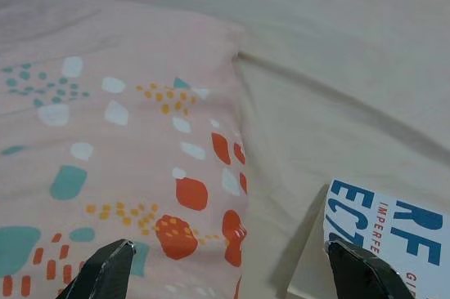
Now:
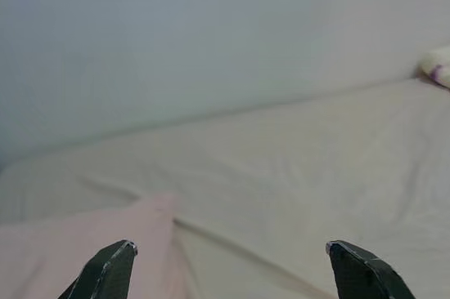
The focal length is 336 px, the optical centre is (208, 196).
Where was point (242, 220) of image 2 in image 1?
[316, 62]
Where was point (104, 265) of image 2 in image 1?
on the gripper
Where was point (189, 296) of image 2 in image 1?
[242, 110]
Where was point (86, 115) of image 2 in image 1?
out of view
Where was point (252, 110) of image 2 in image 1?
out of view
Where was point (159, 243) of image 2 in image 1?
[220, 49]
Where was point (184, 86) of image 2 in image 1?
out of view
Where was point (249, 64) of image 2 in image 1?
out of view
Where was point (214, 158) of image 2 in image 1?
[294, 14]
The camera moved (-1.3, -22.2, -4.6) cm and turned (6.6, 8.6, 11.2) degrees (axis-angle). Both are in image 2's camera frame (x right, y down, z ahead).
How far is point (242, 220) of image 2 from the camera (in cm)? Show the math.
Same point in image 1: (316, 62)
Lens distortion: small
Corrected for the turn = (316, 62) rotated by (-6.6, -8.6, -11.2) degrees = (238, 96)
Parallax in y = 96 − 220 = -124 px
Pixels from centre = 96 − 196 = -100 px
Depth = (focal length × move down − pixels from centre × move ahead) / parallax = (336 × (-22.2) − (-100) × (-4.6)) / (-124) = (-7459.2 − 460) / (-124) = -7919.2 / (-124) = 63.9 cm
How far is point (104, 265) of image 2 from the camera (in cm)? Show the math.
Same point in image 1: it moves with the camera, so can't triangulate
Depth ≈ 8.9 cm
